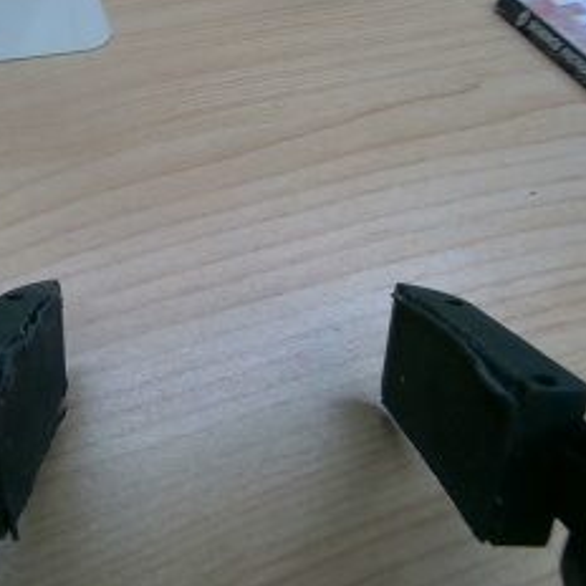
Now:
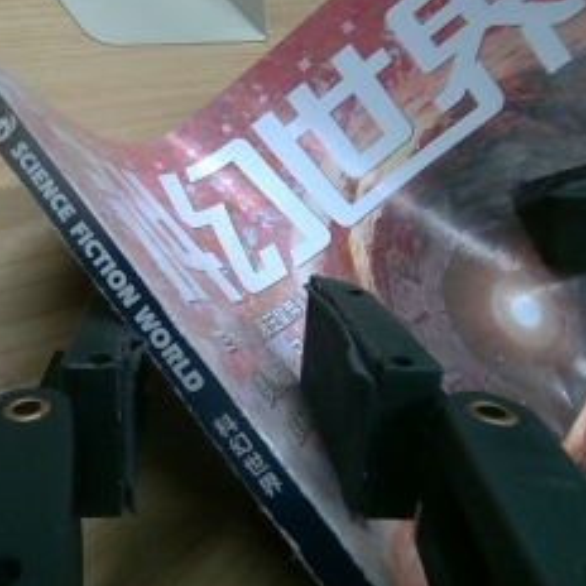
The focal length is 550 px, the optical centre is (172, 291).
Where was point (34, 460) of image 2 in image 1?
on the gripper
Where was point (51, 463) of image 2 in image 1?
on the gripper
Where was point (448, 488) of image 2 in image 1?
on the gripper
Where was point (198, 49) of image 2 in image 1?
out of view
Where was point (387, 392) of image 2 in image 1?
on the gripper
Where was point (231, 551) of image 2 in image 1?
out of view
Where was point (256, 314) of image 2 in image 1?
out of view
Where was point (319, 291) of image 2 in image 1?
on the gripper
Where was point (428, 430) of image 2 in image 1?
on the gripper
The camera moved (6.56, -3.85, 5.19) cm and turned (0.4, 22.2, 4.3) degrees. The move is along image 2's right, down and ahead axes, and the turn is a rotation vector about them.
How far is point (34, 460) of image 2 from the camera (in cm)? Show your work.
In image 1: it moves with the camera, so can't triangulate
Depth ≈ 5.8 cm
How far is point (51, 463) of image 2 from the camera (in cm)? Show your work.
In image 1: it moves with the camera, so can't triangulate
Depth ≈ 5.8 cm
